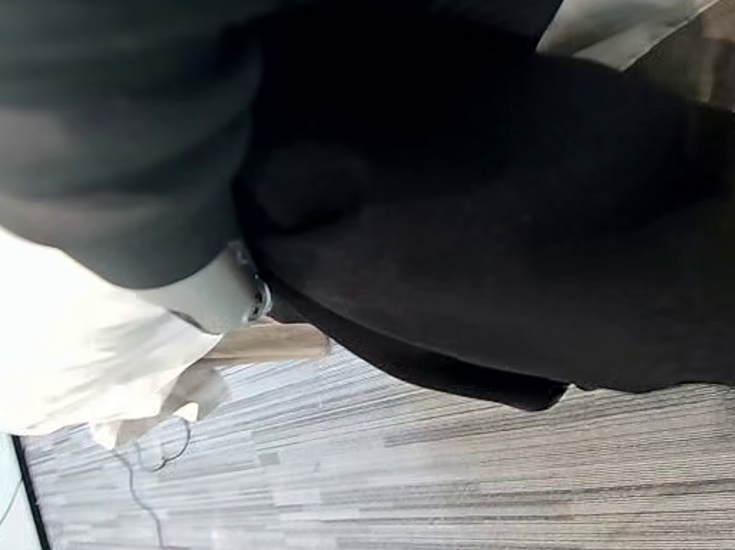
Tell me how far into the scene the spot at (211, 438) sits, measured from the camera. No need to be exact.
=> 1.25 m, roughly.
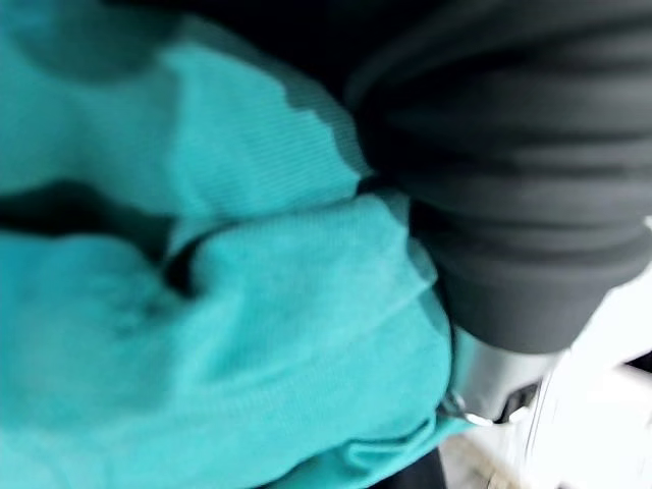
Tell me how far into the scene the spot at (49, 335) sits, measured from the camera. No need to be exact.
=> 0.06 m, roughly.
